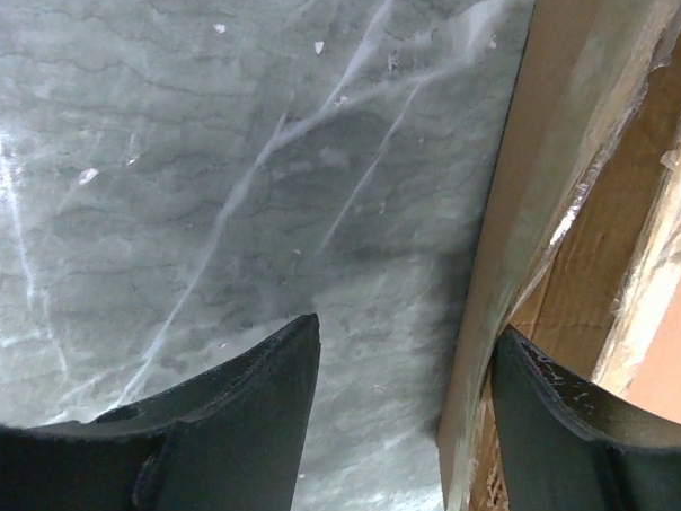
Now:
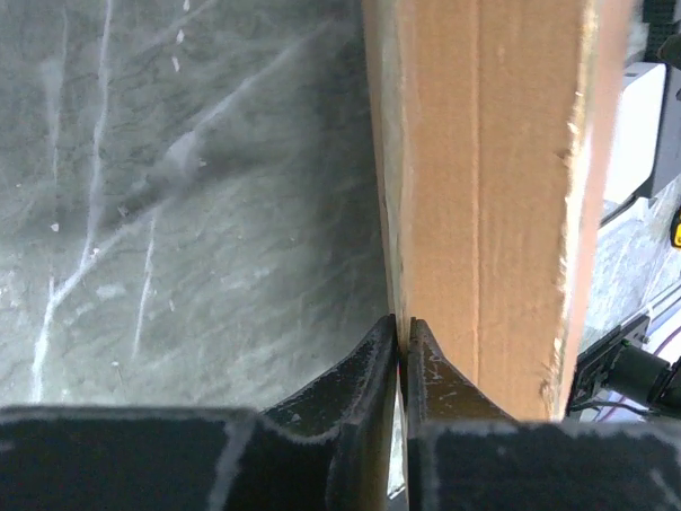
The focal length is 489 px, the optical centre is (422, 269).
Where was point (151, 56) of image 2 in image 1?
out of view
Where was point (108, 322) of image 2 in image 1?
[315, 195]
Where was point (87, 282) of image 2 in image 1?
[317, 135]
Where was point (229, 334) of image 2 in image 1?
[418, 271]
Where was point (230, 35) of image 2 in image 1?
out of view
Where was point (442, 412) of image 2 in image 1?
on the gripper
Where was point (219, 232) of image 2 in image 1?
[467, 141]
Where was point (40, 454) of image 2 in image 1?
on the gripper
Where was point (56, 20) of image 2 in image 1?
out of view
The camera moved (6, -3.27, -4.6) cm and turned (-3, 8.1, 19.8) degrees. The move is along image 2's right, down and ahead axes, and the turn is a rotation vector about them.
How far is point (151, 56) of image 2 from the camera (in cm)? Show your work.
Match in image 1: out of view, so can't triangulate
Estimated depth ≈ 16.0 cm
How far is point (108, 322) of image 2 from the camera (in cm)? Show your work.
Match in image 1: (315, 195)
Lens distortion: small
Corrected for the turn = (315, 195) rotated by (3, -8.1, -19.8) degrees = (215, 220)
Shift in x = 215 - 108 = 107 px
Pixels from centre = 215 - 422 = -207 px
Depth = (focal length · move right - pixels from centre · move ahead) / shift = (489 · 6 - (-207) · (-4.6)) / 107 = (2934 - 952.2) / 107 = 1981.8 / 107 = 18.5 cm
